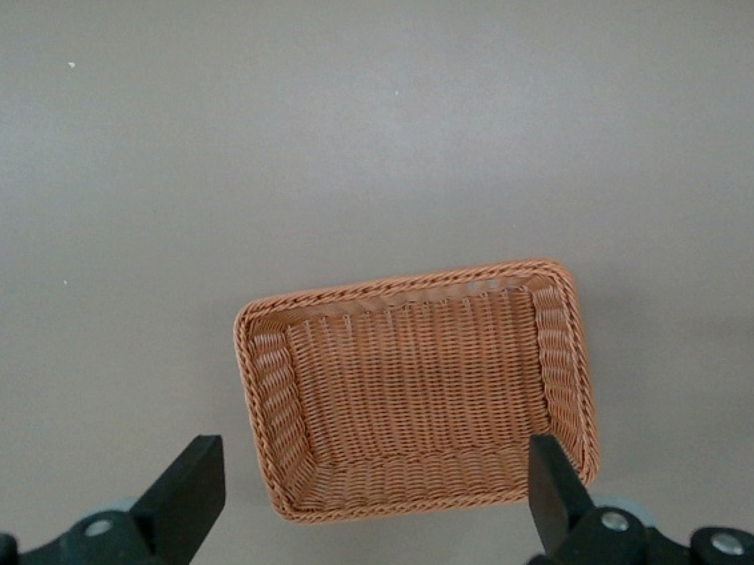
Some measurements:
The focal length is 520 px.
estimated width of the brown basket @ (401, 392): 9.3 in.
